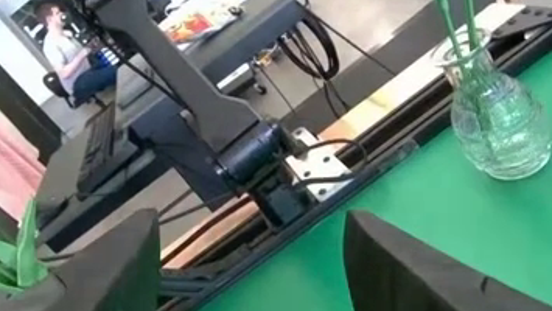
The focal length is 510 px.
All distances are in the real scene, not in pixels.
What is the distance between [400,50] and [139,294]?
2.867m

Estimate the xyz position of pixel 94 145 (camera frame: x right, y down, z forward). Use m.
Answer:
(-0.422, -0.024, 1.119)

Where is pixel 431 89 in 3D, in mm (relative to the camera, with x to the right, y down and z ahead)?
(186, -81, 643)

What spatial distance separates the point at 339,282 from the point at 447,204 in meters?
0.126

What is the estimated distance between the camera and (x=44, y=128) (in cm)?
486.9

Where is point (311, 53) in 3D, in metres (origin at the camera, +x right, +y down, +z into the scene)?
(0.094, -0.283, 1.418)

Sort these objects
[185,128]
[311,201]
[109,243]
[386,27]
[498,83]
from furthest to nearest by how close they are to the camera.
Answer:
1. [386,27]
2. [185,128]
3. [311,201]
4. [498,83]
5. [109,243]

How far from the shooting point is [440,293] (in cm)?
7.2

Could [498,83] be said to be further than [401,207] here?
No

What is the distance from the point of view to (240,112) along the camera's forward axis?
0.536m

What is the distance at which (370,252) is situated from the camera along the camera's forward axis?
0.300ft

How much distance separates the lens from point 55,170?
122.7 centimetres

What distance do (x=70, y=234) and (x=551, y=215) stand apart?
81.4cm

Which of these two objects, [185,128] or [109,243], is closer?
[109,243]

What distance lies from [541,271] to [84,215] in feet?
2.551

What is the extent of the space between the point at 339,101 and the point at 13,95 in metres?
4.127

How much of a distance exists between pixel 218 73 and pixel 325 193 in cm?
40.0

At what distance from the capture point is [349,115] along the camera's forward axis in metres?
0.741

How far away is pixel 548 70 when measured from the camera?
57.6cm

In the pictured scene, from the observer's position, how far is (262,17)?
36.43 inches

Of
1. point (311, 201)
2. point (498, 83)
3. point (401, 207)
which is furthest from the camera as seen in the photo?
point (311, 201)

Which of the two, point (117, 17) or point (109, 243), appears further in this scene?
point (117, 17)

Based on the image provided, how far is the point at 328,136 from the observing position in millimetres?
725
